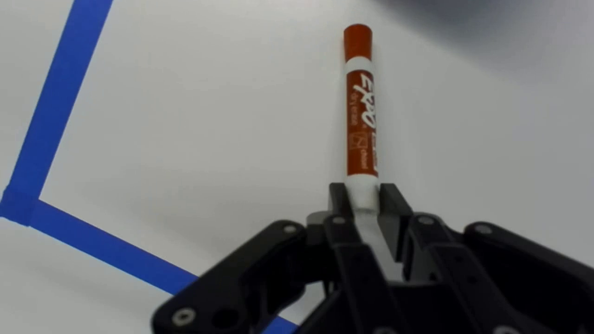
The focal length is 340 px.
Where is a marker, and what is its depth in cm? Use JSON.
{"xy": [362, 183], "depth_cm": 16.9}
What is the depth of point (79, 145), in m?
0.245
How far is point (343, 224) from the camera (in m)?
0.125
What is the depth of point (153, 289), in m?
0.264
